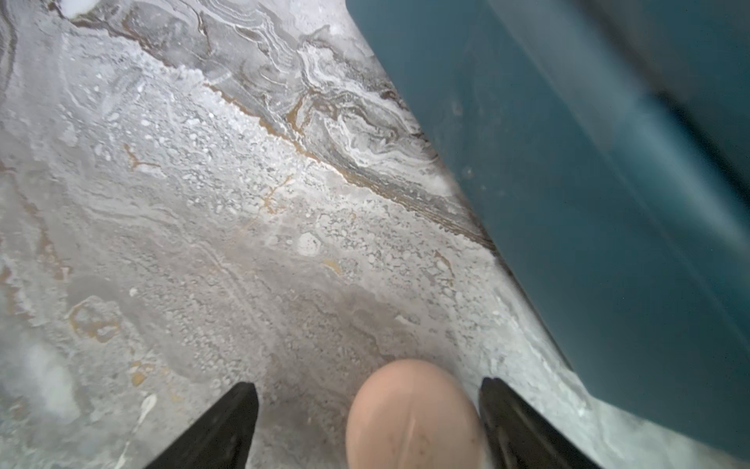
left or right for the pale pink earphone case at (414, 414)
Confirmed: right.
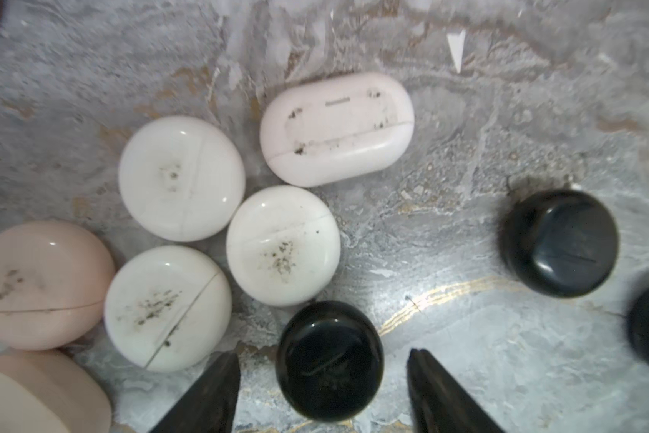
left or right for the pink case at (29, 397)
Confirmed: left.
